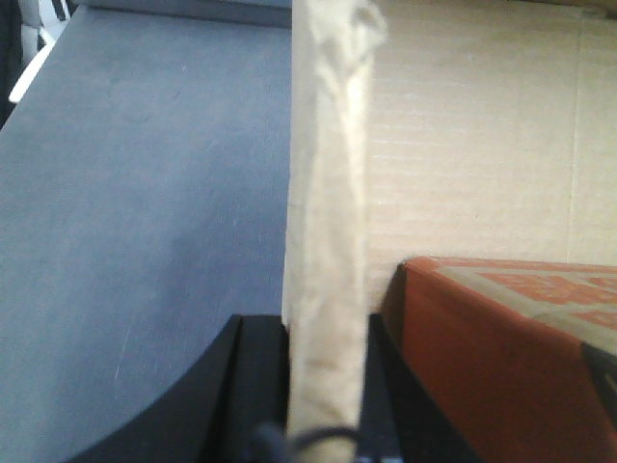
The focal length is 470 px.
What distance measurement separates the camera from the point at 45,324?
19.45 inches

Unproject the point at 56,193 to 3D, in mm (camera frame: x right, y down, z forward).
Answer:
(-305, -22, 603)

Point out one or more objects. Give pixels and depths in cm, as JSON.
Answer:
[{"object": "orange-red carton", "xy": [511, 347], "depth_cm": 13.2}]

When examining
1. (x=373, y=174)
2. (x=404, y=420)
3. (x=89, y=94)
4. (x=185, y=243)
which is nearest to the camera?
(x=404, y=420)

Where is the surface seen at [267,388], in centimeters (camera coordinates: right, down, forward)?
(-0.5, 3.1, 8.2)

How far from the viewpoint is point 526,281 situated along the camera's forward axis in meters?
0.176

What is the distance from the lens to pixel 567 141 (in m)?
0.270

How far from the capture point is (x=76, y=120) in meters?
0.687

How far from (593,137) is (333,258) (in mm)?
267

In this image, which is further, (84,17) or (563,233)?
(84,17)

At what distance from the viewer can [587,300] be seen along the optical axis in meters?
0.152

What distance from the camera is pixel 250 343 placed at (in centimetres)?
9.6

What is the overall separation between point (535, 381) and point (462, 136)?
0.162 meters

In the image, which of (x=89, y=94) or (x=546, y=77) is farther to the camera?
(x=89, y=94)

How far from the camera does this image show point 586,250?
27.2 cm

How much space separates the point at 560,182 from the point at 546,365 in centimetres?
18.3

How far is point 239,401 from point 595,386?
8.2cm

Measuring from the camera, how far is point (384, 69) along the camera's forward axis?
25.4 centimetres
